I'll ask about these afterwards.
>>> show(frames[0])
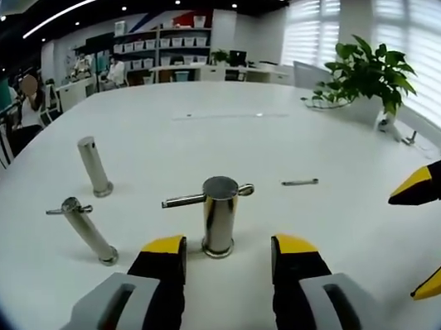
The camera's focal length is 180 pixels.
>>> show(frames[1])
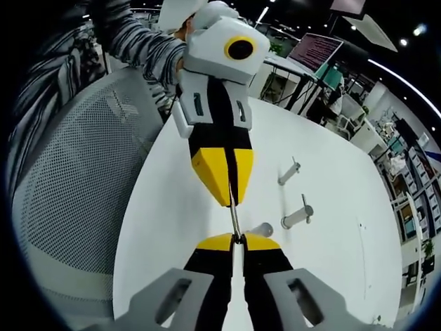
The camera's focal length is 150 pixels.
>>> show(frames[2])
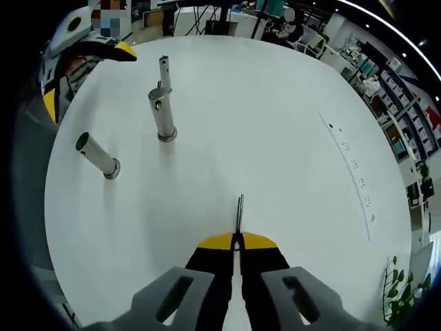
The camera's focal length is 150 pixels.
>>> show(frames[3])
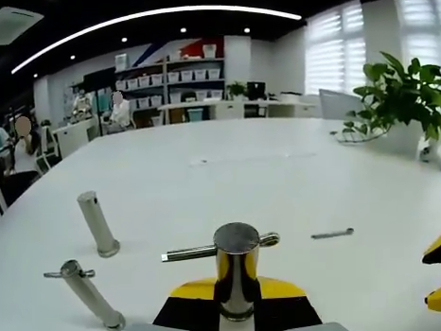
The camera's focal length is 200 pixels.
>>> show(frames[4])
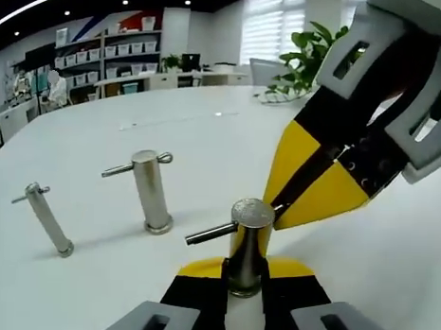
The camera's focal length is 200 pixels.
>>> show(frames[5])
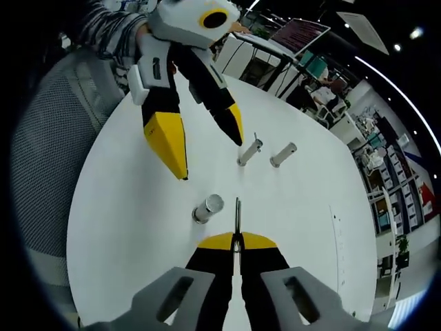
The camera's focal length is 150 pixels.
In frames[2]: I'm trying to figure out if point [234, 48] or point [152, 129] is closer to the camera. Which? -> point [152, 129]
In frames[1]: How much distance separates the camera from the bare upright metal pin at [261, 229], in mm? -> 163 mm
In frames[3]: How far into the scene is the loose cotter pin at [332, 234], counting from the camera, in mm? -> 177 mm
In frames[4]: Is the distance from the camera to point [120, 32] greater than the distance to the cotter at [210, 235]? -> yep
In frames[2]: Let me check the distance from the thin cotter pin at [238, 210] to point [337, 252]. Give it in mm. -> 171 mm
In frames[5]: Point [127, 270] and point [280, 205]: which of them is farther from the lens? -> point [280, 205]
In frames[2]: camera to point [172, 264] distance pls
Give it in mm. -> 113 mm
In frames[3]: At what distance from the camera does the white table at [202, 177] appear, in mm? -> 327 mm
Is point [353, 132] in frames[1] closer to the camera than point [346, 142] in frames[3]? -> nope
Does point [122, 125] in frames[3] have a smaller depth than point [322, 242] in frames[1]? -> nope
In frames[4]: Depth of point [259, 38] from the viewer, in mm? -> 3259 mm
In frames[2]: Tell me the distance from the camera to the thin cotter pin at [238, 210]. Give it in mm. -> 147 mm
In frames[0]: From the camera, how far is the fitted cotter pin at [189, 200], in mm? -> 91 mm
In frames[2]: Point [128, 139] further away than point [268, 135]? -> nope
